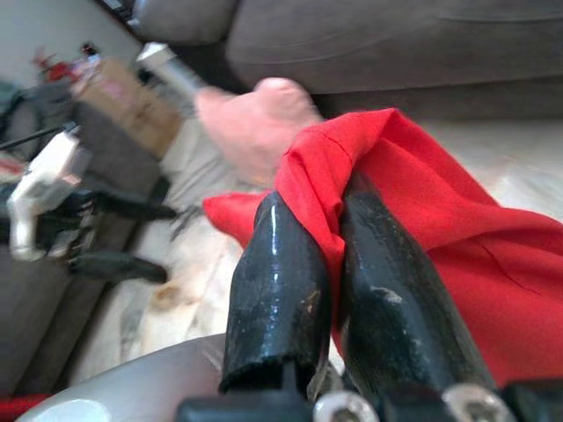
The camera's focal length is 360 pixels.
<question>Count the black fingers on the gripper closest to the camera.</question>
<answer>There are two black fingers on the closest gripper.</answer>
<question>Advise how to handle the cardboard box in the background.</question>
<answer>Grip it firmly from both sides.</answer>
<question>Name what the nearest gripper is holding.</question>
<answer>A red cloth.</answer>
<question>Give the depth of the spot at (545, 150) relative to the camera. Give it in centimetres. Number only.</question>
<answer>80.2</answer>
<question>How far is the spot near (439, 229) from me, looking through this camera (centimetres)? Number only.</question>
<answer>9.9</answer>
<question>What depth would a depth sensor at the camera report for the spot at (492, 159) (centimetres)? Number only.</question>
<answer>85.2</answer>
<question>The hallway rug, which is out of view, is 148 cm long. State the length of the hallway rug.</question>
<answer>The hallway rug is 148 cm long.</answer>
